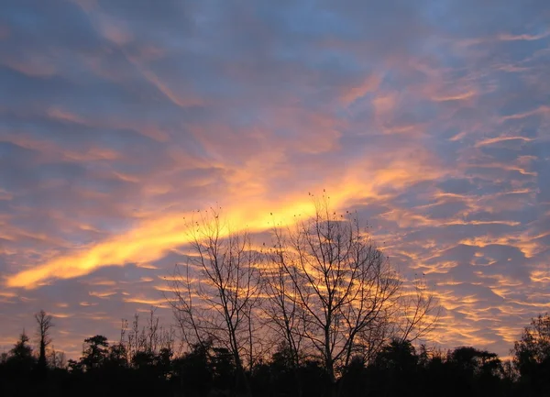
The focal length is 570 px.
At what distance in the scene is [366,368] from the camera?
884 inches

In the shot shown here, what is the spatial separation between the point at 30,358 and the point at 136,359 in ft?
39.1

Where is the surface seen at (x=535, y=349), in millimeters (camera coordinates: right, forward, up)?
(27094, 59344, -15714)

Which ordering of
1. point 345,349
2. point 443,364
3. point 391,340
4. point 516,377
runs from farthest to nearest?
point 516,377
point 443,364
point 391,340
point 345,349

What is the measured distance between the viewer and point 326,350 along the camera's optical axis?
1656 cm

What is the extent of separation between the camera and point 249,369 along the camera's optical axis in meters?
22.2

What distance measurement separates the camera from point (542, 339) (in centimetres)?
5950

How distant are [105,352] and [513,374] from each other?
1657 inches

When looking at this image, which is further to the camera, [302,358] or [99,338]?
[99,338]

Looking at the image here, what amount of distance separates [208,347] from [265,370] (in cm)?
1316

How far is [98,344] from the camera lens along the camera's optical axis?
194 ft

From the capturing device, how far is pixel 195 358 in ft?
108

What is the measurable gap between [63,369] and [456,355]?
3619 centimetres

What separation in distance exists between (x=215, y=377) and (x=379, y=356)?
2107cm

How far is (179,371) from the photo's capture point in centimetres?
4559

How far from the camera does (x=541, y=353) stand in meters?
58.5

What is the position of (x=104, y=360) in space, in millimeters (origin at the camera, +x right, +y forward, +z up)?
(-14750, 49281, -13998)

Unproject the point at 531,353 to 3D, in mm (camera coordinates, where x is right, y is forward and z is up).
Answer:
(26268, 58562, -15883)

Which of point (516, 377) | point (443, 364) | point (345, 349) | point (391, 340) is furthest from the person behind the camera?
point (516, 377)

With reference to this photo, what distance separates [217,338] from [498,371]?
46912 millimetres

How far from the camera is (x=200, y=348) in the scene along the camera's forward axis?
70.8 feet

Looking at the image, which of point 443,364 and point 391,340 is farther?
point 443,364
